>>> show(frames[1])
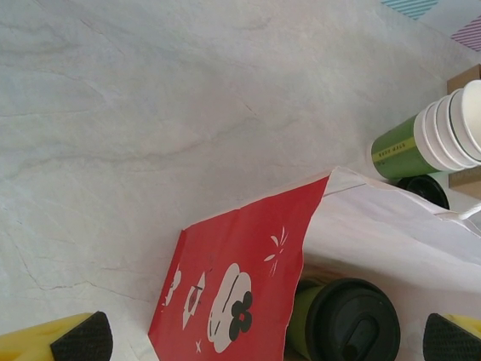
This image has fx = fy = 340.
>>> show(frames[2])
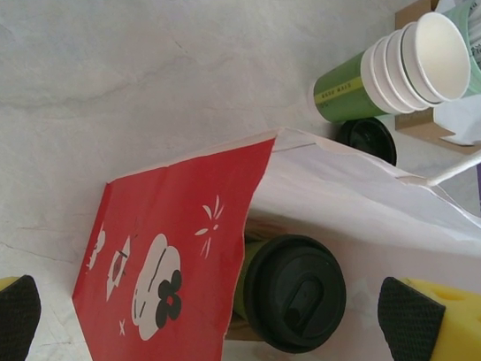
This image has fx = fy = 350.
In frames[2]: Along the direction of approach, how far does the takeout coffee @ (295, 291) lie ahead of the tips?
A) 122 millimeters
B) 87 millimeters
A) 122 millimeters
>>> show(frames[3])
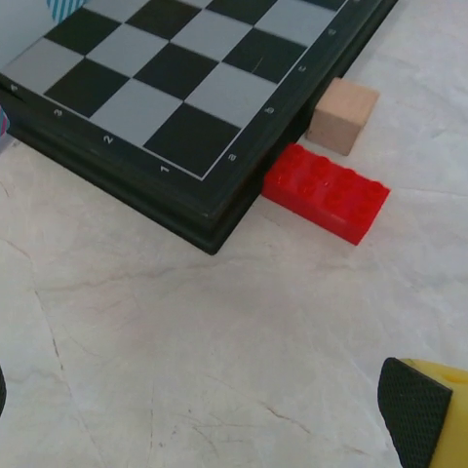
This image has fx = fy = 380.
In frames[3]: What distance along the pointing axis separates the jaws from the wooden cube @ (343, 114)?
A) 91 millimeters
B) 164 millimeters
B) 164 millimeters
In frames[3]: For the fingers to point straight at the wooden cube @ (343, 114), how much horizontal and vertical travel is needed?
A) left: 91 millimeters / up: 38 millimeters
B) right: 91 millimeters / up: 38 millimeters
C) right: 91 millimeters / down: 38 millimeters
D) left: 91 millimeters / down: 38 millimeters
B) right: 91 millimeters / up: 38 millimeters
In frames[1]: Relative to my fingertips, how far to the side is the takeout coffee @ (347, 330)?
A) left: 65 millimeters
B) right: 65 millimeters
B) right: 65 millimeters
